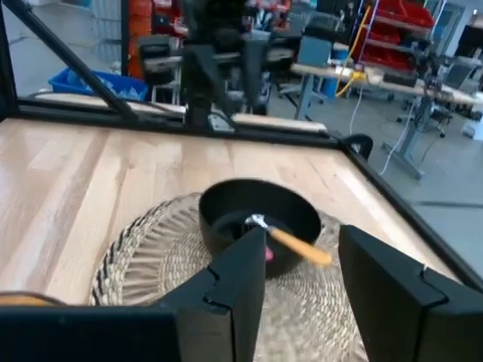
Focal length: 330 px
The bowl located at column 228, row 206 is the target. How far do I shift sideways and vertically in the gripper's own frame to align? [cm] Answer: The alignment correction needed for the bowl located at column 228, row 206 in the gripper's own frame is 7.2 cm to the left and 14.5 cm down.
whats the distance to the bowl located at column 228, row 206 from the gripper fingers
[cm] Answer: The fingertips are 37.6 cm from the bowl located at column 228, row 206.
